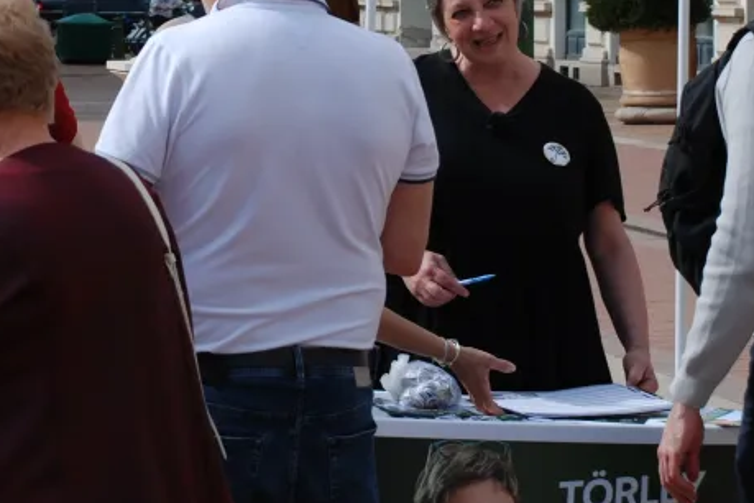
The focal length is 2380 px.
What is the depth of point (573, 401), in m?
4.988
